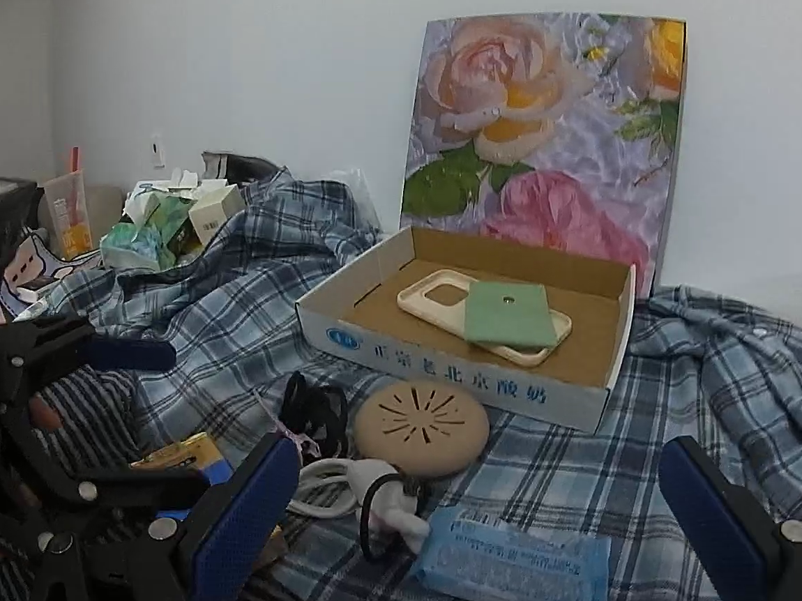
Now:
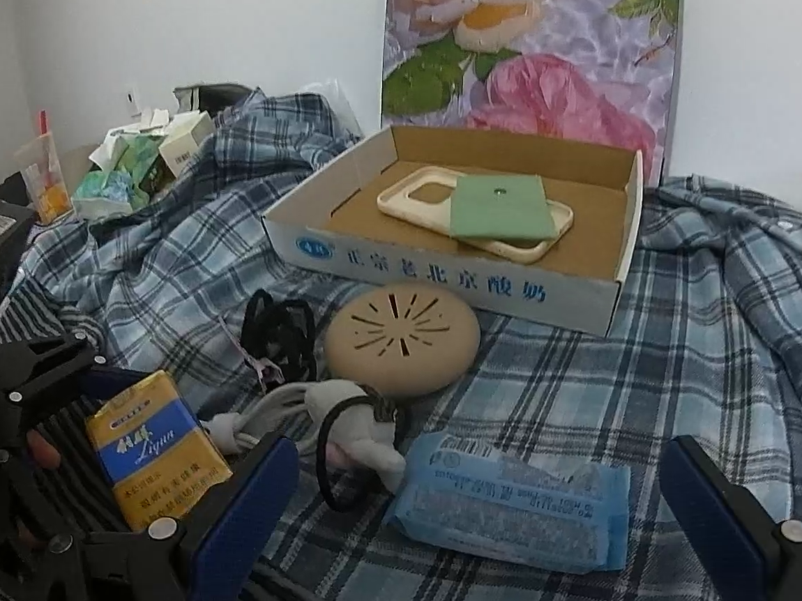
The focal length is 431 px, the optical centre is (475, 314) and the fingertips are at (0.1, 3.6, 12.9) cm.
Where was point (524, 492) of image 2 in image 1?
[526, 554]
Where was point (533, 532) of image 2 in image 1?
[532, 584]
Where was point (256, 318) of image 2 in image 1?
[294, 398]
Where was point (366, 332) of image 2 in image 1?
[392, 420]
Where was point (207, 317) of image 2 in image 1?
[242, 388]
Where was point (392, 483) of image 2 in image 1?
[415, 545]
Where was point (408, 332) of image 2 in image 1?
[428, 423]
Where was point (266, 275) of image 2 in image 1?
[294, 356]
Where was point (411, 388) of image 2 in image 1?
[430, 469]
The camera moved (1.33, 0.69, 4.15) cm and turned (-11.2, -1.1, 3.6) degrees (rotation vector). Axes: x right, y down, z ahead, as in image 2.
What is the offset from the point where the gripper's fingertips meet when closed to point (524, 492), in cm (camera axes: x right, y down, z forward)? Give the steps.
Match in image 1: (526, 554)
Lens distortion: too large to triangulate
Depth: about 13.2 cm
Right of the camera: about 1.6 cm
Down from the camera: about 5.8 cm
Offset = (right, down, depth) - fingertips = (1.6, 5.8, 13.2) - (0.1, 3.6, 12.9) = (1.5, 2.2, 0.3) cm
Would closing now pinch that exact spot? no
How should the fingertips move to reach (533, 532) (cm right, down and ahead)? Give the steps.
Match in image 1: (532, 584)
Lens distortion: too large to triangulate
Depth: about 12.4 cm
Right of the camera: about 1.8 cm
Down from the camera: about 7.0 cm
Offset = (right, down, depth) - fingertips = (1.8, 7.0, 12.4) - (0.1, 3.6, 12.9) = (1.7, 3.4, -0.5) cm
Would closing now pinch that exact spot? no
